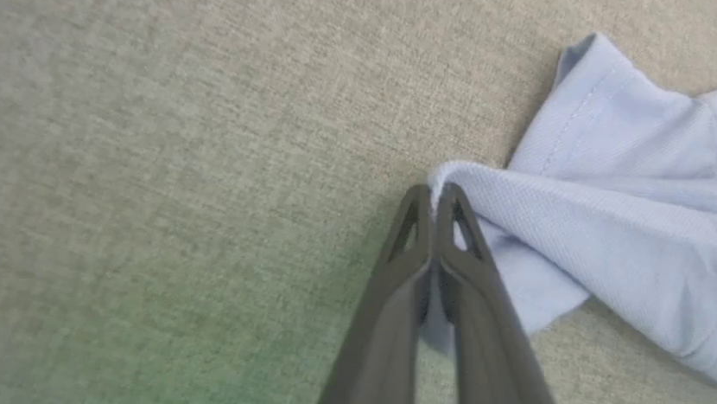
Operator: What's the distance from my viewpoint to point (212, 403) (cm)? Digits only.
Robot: 10.0
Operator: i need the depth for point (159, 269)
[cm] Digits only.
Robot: 9.9
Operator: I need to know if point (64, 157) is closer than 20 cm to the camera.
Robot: Yes.
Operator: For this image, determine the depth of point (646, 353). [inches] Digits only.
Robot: 5.4
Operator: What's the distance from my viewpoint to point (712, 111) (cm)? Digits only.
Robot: 14.2
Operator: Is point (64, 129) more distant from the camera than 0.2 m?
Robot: No.
